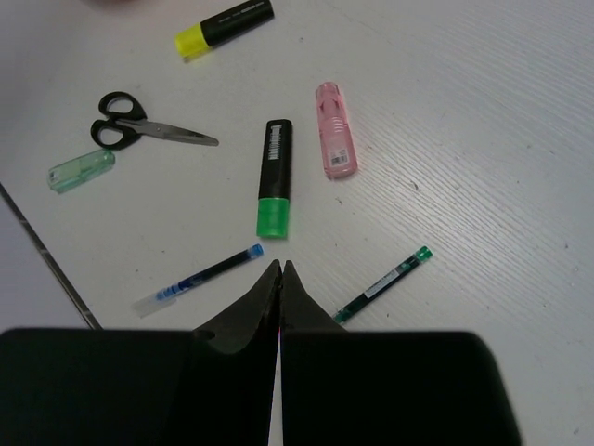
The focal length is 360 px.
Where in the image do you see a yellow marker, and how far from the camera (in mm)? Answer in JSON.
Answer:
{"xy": [225, 27], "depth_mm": 356}

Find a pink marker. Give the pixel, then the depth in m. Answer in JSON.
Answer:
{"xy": [334, 129], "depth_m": 0.303}

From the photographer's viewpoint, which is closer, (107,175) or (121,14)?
(107,175)

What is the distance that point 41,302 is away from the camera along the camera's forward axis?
15.36 inches

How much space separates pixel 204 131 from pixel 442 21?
23.4 centimetres

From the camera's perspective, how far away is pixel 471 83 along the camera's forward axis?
0.286 metres

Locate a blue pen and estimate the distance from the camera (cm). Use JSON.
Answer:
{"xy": [200, 280], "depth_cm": 32.9}

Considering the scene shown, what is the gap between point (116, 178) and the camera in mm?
385

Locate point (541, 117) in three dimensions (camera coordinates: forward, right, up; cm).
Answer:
(26.6, 18.1, 8.2)

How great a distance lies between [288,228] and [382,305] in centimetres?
10.1

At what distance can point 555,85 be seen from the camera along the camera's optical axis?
26.7cm

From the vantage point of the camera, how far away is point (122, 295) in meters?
0.359

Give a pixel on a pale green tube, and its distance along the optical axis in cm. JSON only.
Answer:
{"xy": [83, 170], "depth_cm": 38.8}

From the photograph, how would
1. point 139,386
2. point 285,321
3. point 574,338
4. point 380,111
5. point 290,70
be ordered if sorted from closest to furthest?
1. point 139,386
2. point 285,321
3. point 574,338
4. point 380,111
5. point 290,70

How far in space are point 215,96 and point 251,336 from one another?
333mm

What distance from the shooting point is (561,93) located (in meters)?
0.265

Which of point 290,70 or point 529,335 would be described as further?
point 290,70

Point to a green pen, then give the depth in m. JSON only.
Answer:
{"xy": [385, 283], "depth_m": 0.276}

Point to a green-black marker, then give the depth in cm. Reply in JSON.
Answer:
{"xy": [273, 177], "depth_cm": 31.2}

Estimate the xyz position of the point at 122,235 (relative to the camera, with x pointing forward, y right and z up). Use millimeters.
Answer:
(371, -180, -7)

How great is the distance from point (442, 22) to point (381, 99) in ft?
0.264

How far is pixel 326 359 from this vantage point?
32 millimetres

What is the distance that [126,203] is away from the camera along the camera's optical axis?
37.5 cm
